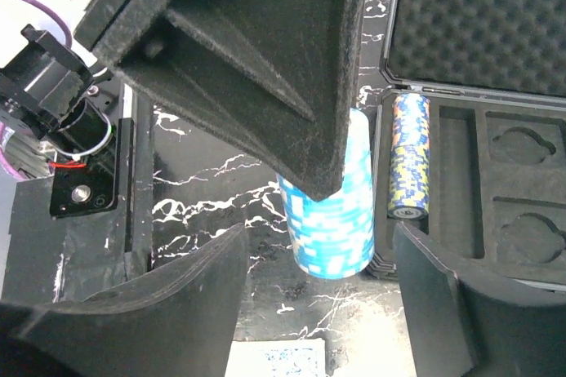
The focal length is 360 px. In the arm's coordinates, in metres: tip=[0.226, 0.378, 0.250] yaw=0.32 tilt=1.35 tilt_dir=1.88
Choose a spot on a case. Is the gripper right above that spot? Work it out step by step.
Case: pixel (536, 62)
Where the gripper would land: (322, 230)
Offset right in the image ≈ 0.251 m
Offset up in the image ≈ 0.256 m
Image right, in the arm's axes = (cos(yaw), sin(yaw)) = (cos(0.32), sin(0.32)) = (0.949, 0.315)
Image up, in the arm's axes = (-sin(yaw), cos(yaw)) = (-0.315, 0.949)
Move = offset right × image right + offset up × image up = 0.251 × (0.949, 0.315) + 0.256 × (-0.315, 0.949) = (0.158, 0.322) m
New position = tip + move = (0.226, 0.378) + (0.158, 0.322) = (0.384, 0.700) m
Distance to move = √(0.158² + 0.322²) = 0.359 m
Lined up (within 0.02 m)? 0.359 ≥ 0.02, so no
